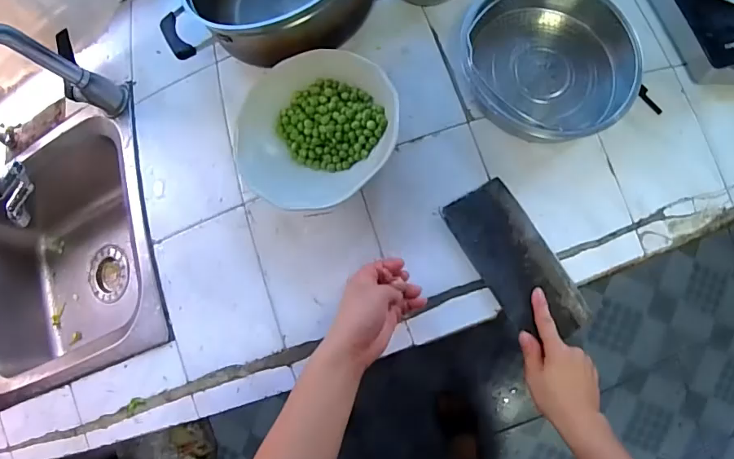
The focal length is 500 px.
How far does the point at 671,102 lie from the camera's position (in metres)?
0.564

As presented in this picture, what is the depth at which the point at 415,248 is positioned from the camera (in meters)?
0.597

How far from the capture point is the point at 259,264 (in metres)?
0.623

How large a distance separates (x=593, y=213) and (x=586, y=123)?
4.65 inches

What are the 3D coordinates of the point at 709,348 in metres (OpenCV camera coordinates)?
(0.948, 0.331, 1.143)

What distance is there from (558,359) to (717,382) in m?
1.057

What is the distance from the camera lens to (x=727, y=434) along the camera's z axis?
109.6 centimetres

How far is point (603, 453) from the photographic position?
0.416 metres

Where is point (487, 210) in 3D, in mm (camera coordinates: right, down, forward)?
(141, -22, 579)

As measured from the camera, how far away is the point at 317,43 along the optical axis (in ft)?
2.035

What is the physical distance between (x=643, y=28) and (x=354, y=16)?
400mm

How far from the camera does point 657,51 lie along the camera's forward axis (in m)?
0.584

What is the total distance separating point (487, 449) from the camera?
1180mm

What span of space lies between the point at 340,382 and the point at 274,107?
337mm

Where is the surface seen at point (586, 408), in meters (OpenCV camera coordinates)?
(0.220, 0.184, 0.456)

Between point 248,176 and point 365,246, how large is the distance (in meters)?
0.165

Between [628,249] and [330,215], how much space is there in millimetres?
368

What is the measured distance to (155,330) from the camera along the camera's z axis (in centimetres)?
63.1
